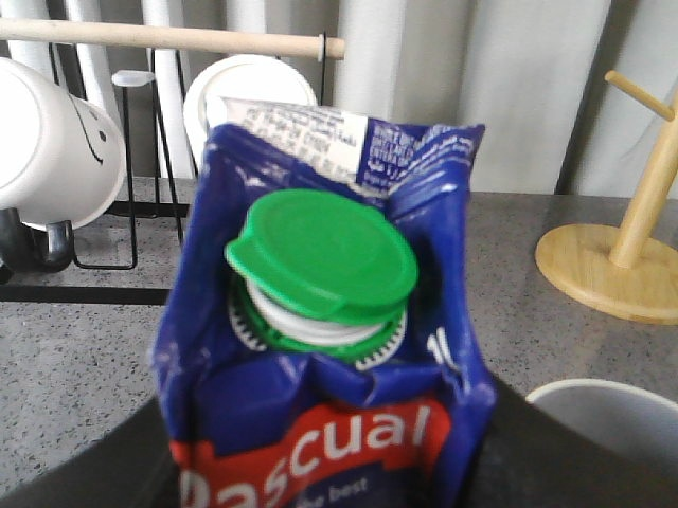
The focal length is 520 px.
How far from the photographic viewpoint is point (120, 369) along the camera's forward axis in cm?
31.2

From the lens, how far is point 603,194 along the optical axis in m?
0.562

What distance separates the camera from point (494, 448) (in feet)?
0.238

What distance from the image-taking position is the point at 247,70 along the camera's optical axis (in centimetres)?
29.7

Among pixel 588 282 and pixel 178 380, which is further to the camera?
pixel 588 282

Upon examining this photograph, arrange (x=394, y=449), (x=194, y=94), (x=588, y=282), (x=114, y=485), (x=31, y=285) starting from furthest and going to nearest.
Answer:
(x=588, y=282) > (x=31, y=285) > (x=194, y=94) > (x=394, y=449) > (x=114, y=485)

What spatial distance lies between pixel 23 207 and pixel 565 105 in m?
0.450

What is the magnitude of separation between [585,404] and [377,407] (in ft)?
0.483

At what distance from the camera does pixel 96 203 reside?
1.099ft

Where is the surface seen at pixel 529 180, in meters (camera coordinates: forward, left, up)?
(0.547, -0.199, 0.053)

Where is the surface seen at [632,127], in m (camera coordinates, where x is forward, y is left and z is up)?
(0.511, -0.286, 0.101)

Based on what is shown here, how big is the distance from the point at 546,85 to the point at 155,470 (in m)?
0.505

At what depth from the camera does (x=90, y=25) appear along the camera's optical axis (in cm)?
32.7

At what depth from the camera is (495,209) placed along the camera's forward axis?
1.739 feet

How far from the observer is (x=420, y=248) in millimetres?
89

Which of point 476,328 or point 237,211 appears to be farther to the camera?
point 476,328

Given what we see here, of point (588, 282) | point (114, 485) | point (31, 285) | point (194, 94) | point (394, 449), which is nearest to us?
point (114, 485)

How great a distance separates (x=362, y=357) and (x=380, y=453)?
0.017 metres

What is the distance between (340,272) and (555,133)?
1.620 ft

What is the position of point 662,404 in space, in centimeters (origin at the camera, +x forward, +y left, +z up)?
(18.7, -11.5, -6.2)

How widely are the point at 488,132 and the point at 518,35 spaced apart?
0.096m

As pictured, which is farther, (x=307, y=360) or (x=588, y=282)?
(x=588, y=282)

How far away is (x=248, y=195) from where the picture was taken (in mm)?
89
